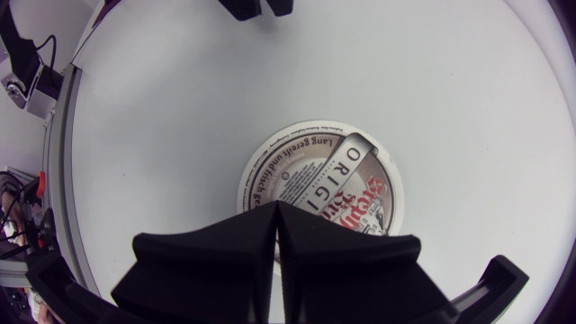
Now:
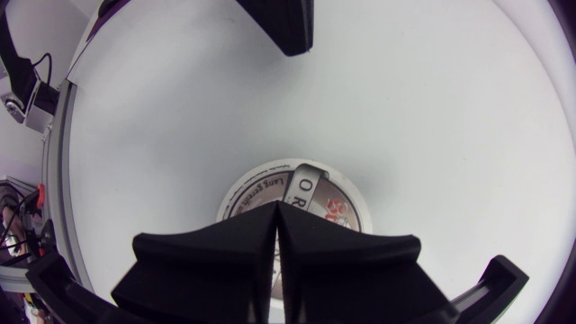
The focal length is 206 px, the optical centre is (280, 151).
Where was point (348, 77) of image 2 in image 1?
[380, 61]
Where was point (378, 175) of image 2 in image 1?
[414, 159]
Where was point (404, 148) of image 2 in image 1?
[436, 134]
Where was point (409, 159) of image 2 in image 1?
[440, 145]
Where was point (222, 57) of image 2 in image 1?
[247, 34]
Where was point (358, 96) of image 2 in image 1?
[391, 80]
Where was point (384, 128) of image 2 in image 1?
[417, 113]
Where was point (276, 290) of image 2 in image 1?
hidden
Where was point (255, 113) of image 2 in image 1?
[286, 92]
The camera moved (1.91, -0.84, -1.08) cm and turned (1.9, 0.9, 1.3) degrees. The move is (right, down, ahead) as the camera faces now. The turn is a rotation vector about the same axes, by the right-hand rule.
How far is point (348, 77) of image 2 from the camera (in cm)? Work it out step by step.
Match in image 1: (380, 61)
Lens distortion: too large to triangulate
Depth by eye ≈ 14.2 cm
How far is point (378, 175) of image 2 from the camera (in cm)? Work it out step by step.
Match in image 1: (414, 159)
Lens distortion: too large to triangulate
Depth by eye ≈ 12.1 cm
